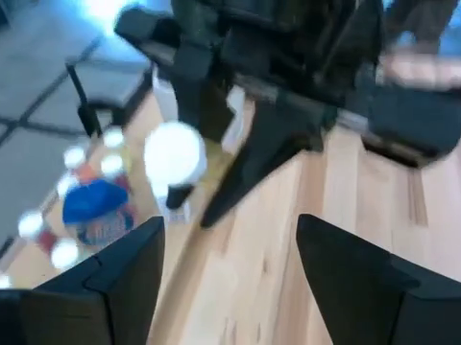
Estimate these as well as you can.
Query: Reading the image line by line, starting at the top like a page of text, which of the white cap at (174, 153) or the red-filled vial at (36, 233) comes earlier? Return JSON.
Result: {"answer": "the white cap"}
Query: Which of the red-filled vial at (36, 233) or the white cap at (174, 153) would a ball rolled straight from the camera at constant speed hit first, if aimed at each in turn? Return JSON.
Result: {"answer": "the white cap"}
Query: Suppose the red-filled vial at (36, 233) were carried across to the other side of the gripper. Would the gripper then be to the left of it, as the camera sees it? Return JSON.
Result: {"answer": "yes"}
